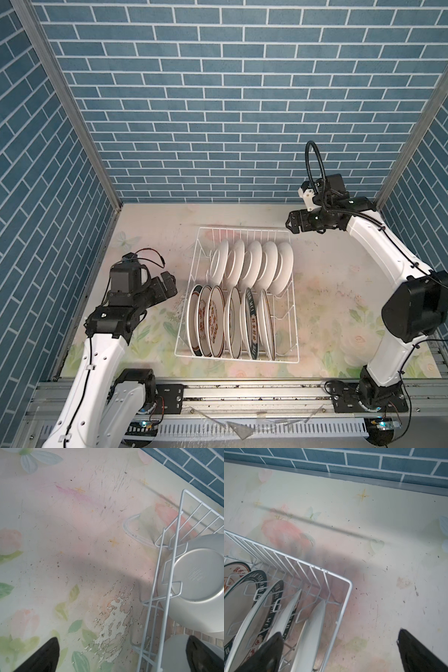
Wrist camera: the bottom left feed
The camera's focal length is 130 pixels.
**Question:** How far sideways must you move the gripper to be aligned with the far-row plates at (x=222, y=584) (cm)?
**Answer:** right by 16.5cm

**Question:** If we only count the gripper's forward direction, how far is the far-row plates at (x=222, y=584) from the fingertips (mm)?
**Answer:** 111mm

